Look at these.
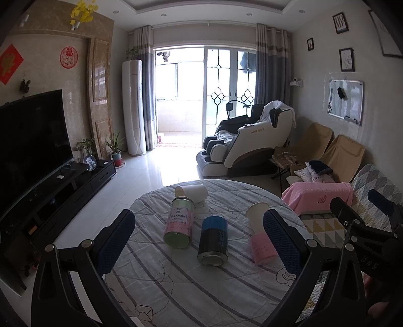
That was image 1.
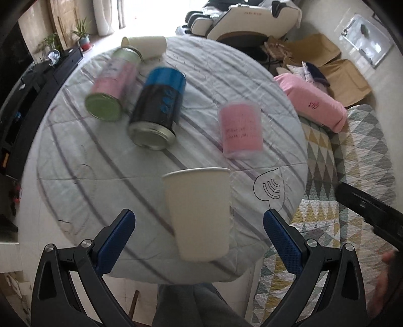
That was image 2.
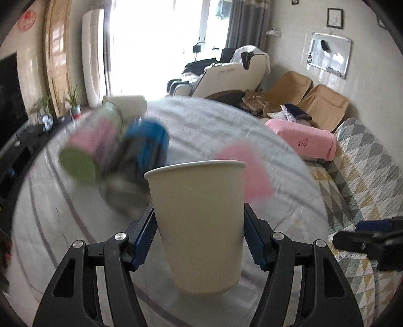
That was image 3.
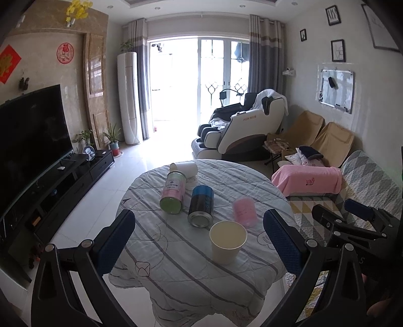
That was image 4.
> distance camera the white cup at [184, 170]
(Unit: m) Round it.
0.5 m
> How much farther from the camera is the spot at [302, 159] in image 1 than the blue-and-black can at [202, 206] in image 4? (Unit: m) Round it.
1.3 m
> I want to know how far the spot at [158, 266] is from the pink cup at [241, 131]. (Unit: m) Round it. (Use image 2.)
0.2 m
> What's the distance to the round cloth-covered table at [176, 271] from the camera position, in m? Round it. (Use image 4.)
0.3 m
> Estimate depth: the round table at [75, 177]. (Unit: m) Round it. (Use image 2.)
0.2 m
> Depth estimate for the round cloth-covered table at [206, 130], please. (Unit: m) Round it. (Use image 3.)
0.3 m
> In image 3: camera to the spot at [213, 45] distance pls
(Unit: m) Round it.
2.1 m
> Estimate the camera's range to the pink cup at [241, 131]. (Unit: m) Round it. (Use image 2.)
0.2 m
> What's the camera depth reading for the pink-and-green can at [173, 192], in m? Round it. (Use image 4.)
0.4 m
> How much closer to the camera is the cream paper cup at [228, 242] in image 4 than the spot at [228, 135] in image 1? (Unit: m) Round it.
1.9 m
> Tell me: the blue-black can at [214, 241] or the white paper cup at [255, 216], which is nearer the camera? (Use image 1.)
the blue-black can
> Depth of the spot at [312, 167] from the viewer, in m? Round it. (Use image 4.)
0.9 m
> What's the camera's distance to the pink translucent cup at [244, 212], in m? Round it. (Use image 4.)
0.4 m
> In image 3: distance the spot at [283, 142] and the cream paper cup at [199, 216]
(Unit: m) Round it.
0.3 m
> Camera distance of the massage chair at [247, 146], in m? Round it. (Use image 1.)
1.8 m
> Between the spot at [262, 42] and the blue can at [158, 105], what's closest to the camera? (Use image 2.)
the blue can at [158, 105]
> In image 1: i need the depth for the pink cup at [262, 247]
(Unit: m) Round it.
0.3 m
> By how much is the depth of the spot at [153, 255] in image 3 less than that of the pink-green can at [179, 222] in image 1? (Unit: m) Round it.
0.2 m
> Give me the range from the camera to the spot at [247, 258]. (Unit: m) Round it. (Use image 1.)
0.3 m
